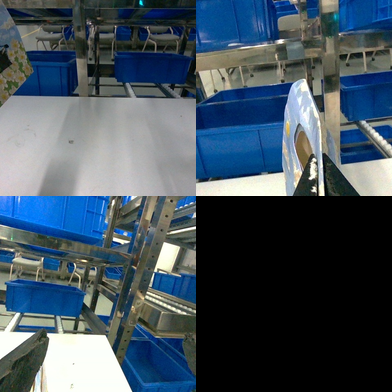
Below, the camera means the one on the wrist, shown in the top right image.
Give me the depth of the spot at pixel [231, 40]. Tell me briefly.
Maybe 73 centimeters.

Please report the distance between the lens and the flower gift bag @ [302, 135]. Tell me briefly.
Roughly 14 centimeters.

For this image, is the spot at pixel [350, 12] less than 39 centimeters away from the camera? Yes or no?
No

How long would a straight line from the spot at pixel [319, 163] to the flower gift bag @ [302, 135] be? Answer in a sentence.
They're about 5 centimeters apart.

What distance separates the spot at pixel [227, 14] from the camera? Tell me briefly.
Looks like 70 centimeters.

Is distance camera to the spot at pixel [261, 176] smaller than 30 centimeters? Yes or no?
No

